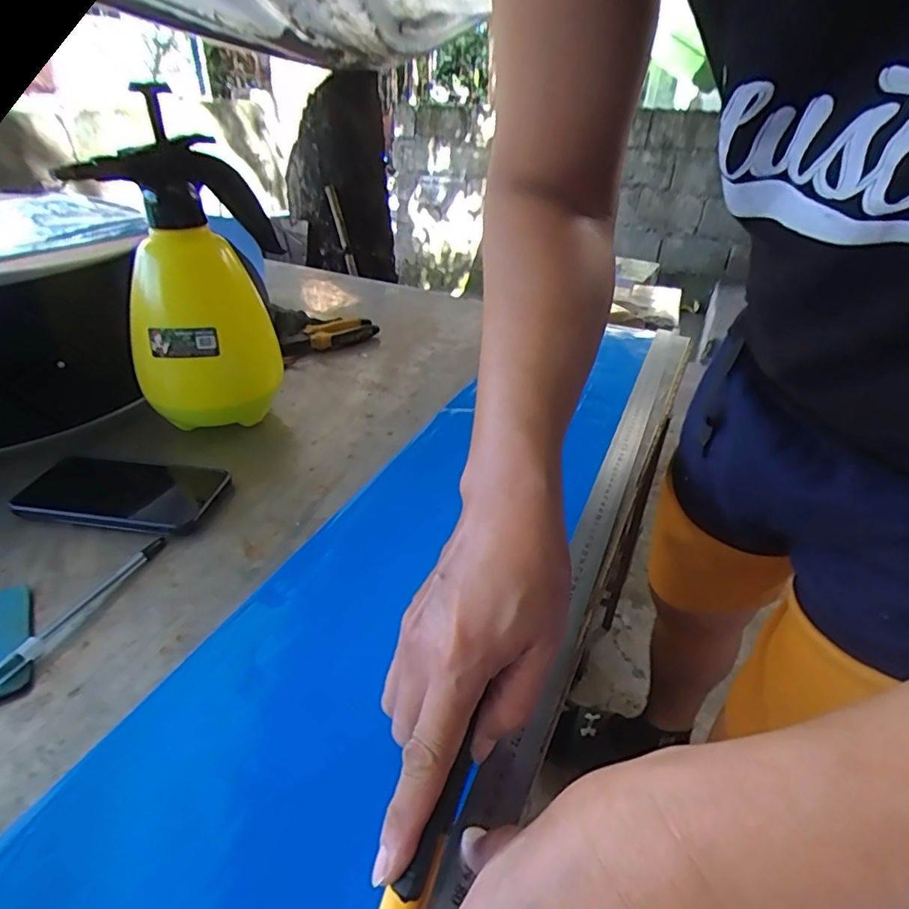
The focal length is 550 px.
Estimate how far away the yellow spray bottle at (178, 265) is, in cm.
55.2
